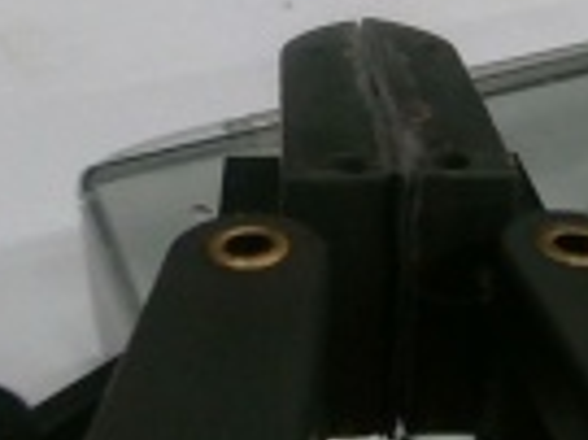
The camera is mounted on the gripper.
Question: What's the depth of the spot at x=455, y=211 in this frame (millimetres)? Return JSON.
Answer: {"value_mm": 86}

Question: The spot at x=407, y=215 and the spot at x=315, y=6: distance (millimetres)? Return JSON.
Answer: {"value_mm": 182}

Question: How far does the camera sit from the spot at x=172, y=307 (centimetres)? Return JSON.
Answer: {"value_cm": 7.2}

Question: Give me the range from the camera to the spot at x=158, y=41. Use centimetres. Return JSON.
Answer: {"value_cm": 24.2}

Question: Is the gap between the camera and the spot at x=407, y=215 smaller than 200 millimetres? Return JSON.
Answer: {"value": true}

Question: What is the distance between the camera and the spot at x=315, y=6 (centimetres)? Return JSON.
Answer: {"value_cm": 25.9}

